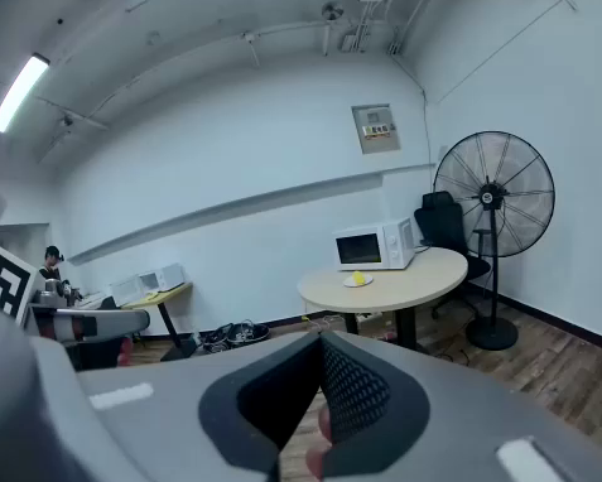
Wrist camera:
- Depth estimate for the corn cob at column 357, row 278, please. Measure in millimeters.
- Approx. 903 mm
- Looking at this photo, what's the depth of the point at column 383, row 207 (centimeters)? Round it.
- Approx. 198 cm
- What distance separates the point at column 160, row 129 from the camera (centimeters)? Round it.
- Approx. 186 cm
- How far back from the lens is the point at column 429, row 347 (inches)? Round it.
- Approx. 47 in
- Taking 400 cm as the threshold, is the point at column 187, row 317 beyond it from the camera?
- No
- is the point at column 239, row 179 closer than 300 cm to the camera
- Yes
